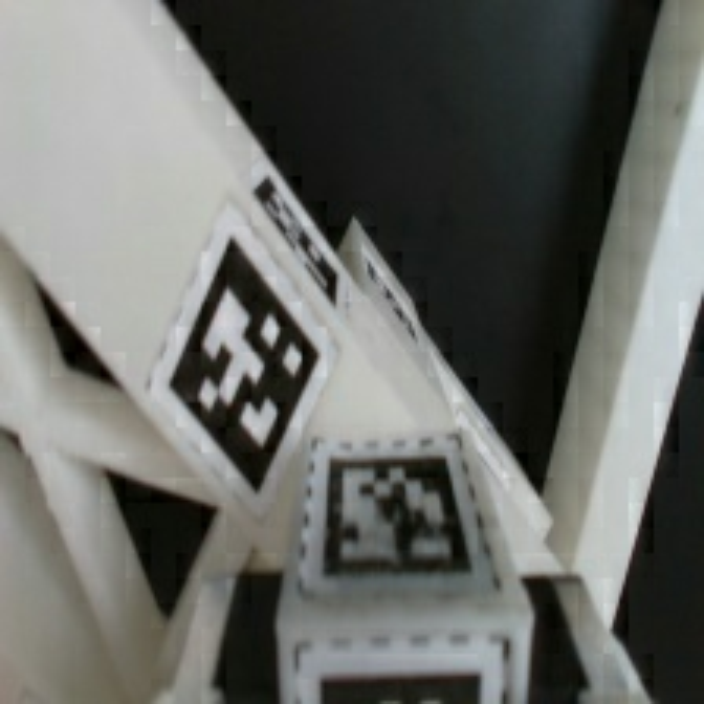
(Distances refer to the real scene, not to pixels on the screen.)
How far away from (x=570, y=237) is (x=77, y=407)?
6.66 inches

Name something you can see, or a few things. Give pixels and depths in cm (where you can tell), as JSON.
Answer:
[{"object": "tagged white slab", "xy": [246, 353], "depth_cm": 9.5}, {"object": "white square post", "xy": [394, 510]}]

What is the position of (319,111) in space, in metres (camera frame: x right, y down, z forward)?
(-0.014, -0.048, 0.180)

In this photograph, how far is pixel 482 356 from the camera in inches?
7.82

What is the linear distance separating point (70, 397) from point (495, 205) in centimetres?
14.5

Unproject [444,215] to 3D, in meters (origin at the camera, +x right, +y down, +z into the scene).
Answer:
(0.033, -0.028, 0.189)

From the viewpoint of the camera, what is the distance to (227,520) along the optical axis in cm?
10.0

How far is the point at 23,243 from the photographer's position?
9.1 centimetres

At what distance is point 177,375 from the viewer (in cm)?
9.5

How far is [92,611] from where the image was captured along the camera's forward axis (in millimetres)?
118

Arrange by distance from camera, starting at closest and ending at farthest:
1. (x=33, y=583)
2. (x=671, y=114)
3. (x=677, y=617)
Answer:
1. (x=33, y=583)
2. (x=671, y=114)
3. (x=677, y=617)

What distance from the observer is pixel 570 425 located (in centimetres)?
19.5

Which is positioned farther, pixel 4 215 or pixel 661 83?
pixel 661 83

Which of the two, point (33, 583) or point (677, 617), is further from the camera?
point (677, 617)

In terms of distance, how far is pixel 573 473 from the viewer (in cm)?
18.9

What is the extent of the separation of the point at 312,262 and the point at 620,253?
0.438 ft

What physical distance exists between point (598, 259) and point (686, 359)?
4.7cm

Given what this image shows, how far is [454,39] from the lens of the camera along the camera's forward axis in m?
0.18
